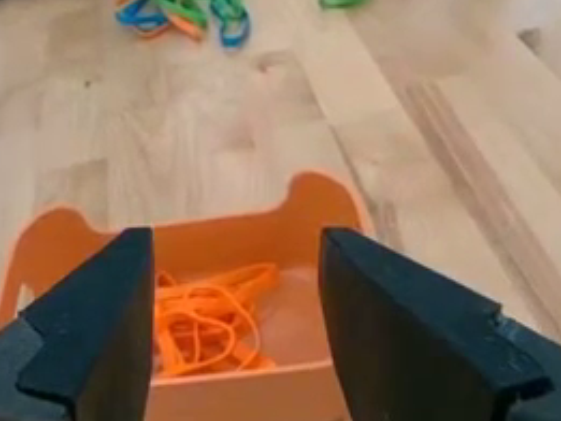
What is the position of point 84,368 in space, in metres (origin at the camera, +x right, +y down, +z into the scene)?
(-0.018, 0.014, 0.063)

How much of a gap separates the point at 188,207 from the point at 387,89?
6.00 inches

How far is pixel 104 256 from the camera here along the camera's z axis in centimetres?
9.1

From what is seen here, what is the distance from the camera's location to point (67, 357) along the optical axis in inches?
2.54

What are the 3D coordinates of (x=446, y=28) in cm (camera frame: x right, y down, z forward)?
(11.3, -12.6, 49.4)

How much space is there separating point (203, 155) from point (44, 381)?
371 millimetres

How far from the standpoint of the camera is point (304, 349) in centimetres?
31.7

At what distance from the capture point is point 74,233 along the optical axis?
1.063 ft

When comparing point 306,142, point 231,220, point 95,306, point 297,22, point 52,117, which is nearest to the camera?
point 95,306

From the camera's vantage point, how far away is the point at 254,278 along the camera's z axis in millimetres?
339

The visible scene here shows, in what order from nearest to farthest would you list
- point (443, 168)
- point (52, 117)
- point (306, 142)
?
point (443, 168) < point (306, 142) < point (52, 117)

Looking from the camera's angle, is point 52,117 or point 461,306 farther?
point 52,117

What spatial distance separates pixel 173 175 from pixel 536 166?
0.20 meters

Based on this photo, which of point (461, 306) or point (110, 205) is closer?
point (461, 306)

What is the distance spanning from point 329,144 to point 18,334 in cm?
36.0

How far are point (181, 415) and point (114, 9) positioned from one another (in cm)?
41.0

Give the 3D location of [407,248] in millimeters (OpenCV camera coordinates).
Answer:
(60, 18, 359)

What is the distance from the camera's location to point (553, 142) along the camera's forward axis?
40.1 cm

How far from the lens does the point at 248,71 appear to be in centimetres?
48.4

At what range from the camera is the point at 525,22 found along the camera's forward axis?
48.7 cm

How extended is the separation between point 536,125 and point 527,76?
0.160ft

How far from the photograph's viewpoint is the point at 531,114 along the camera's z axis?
1.375 ft

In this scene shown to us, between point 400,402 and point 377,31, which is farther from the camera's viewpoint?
point 377,31
